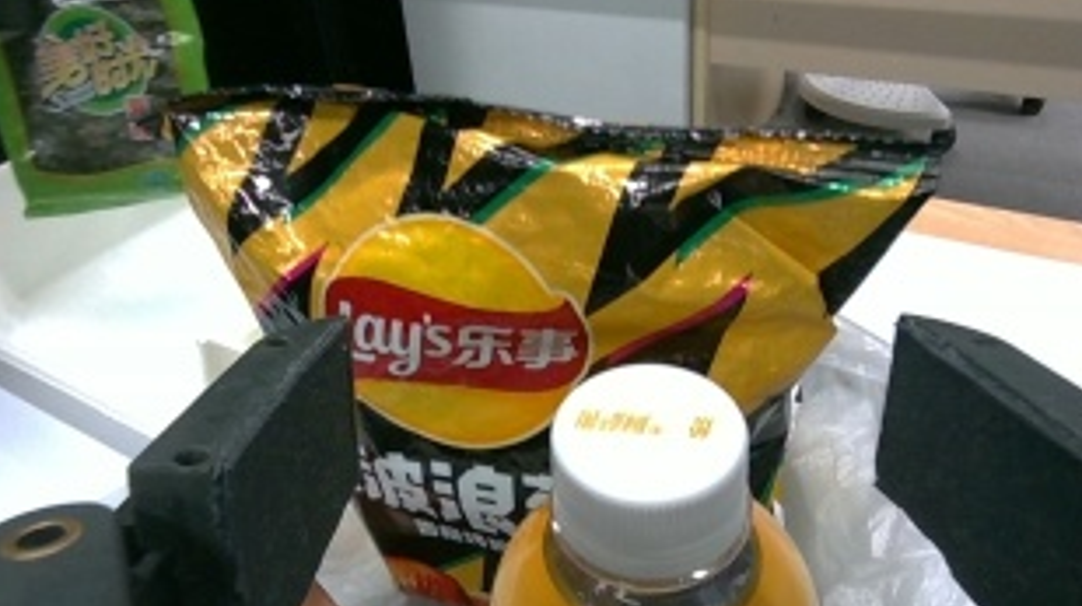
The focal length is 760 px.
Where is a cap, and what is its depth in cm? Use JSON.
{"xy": [653, 499], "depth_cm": 10.4}
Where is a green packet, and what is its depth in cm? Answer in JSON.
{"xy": [85, 75], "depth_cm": 36.2}
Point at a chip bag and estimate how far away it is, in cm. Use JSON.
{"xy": [533, 250], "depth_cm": 14.4}
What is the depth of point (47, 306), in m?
0.47
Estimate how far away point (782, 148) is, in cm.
13.6
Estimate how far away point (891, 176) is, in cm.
13.2
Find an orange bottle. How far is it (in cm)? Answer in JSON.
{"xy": [653, 600], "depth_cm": 11.5}
